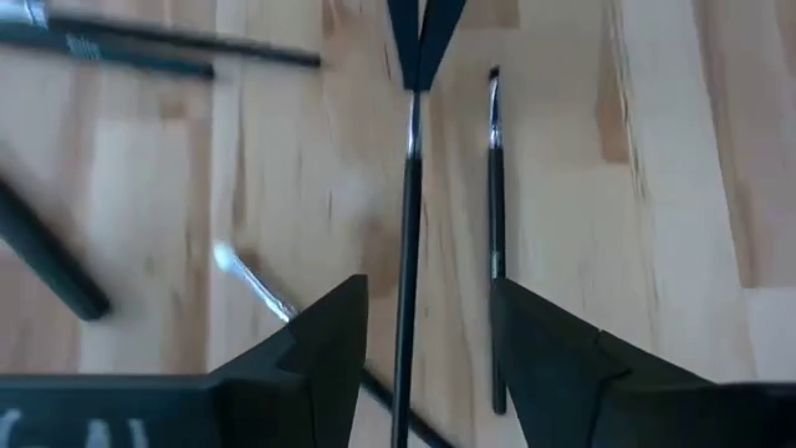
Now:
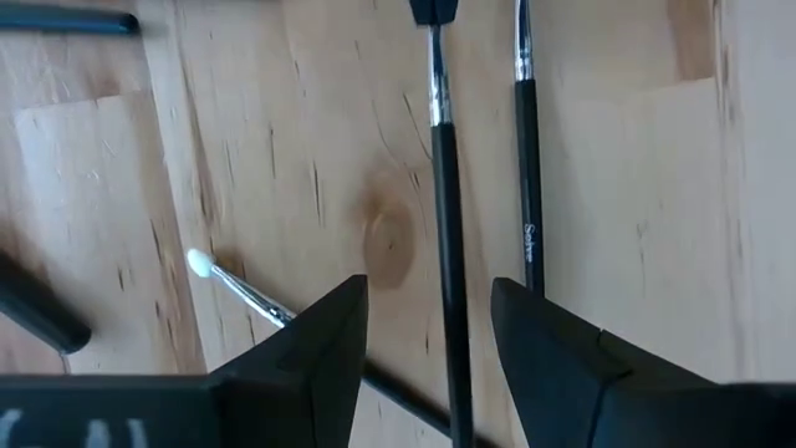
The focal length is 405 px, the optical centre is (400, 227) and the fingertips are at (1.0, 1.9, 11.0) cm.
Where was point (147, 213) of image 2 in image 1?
[185, 211]
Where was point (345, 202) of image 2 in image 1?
[351, 221]
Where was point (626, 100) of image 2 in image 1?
[567, 173]
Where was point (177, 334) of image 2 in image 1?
[189, 316]
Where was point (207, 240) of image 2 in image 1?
[232, 239]
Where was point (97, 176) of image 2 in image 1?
[151, 176]
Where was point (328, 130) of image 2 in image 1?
[345, 166]
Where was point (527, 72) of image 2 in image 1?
[497, 142]
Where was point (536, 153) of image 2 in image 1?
[502, 201]
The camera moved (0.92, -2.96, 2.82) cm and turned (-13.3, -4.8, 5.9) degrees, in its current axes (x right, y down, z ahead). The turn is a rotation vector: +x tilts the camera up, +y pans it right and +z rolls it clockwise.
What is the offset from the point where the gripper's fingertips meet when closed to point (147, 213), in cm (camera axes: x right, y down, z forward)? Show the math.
Match in image 1: (185, 211)
Lens distortion: small
Without the rotation = (185, 211) rotated by (13.3, 4.8, -5.9) degrees = (216, 138)
Parallax in y = 138 − 213 = -75 px
Pixels from centre = 138 − 227 = -89 px
Depth = (focal length × move down − pixels from centre × move ahead) / parallax = (405 × (-2.96) − (-89) × 2.82) / (-75) = (-1198.8 − (-250.98)) / (-75) = -947.82 / (-75) = 12.6 cm
Right of the camera ≈ -8.0 cm
Down from the camera ≈ -0.5 cm
Offset = (right, down, depth) − fingertips = (-8.0, -0.5, 12.6) − (1.0, 1.9, 11.0) = (-9.0, -2.4, 1.6) cm
Between the fingers? no
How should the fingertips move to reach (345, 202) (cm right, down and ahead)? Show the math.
Match in image 1: (351, 221)
Lens distortion: small
Without the rotation = (351, 221) rotated by (13.3, 4.8, -5.9) degrees = (379, 129)
Parallax in y = 129 − 202 = -73 px
Pixels from centre = 129 − 227 = -98 px
Depth = (focal length × move down − pixels from centre × move ahead) / parallax = (405 × (-2.96) − (-98) × 2.82) / (-73) = (-1198.8 − (-276.36)) / (-73) = -922.44 / (-73) = 12.6 cm
Right of the camera = (x − centre x) × depth / focal length = (345 − 400) × 12.6 / 405 = -1.7 cm
Down from the camera = (y − centre y) × depth / focal length = (202 − 227) × 12.6 / 405 = -0.8 cm
Offset = (right, down, depth) − fingertips = (-1.7, -0.8, 12.6) − (1.0, 1.9, 11.0) = (-2.7, -2.7, 1.6) cm
Between the fingers? no
